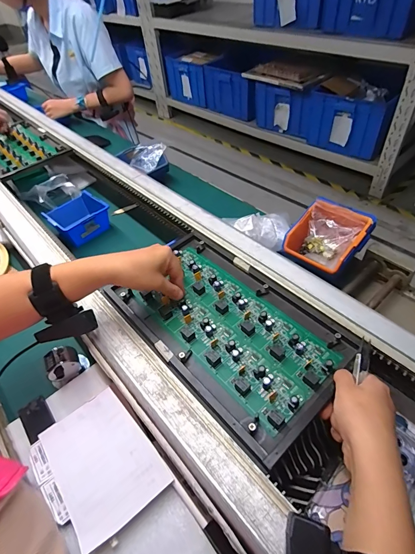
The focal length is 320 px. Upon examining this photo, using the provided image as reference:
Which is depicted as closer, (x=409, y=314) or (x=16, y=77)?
(x=409, y=314)

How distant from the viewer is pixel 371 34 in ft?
5.34

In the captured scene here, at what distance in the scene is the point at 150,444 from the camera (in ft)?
1.20

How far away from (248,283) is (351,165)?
193.4 cm

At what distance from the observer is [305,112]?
6.925 ft

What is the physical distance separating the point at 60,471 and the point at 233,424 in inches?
8.24

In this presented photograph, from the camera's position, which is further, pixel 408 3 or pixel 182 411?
pixel 408 3

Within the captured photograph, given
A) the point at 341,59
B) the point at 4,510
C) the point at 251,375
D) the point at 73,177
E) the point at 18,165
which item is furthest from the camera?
the point at 341,59

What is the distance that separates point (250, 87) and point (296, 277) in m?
2.32

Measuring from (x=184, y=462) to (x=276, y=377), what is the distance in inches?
5.43

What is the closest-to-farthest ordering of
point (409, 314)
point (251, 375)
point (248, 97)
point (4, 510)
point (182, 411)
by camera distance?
1. point (4, 510)
2. point (182, 411)
3. point (251, 375)
4. point (409, 314)
5. point (248, 97)

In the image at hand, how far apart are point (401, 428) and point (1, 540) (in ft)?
1.40

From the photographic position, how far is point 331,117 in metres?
1.96

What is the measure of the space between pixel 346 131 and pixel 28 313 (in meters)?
2.13

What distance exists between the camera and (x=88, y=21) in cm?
104.6

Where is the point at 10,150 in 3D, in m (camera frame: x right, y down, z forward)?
(-0.571, -0.367, 0.918)

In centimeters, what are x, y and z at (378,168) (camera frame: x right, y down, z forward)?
(103.2, -65.5, 191.5)

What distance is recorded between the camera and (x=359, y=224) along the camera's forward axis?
1.914 ft

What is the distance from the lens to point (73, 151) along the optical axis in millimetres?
871

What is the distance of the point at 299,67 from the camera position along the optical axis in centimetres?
211.9

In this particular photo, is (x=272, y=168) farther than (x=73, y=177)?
Yes

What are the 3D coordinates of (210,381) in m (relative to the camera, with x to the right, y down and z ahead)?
(0.004, 0.126, 0.382)

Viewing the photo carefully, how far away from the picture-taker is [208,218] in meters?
0.59
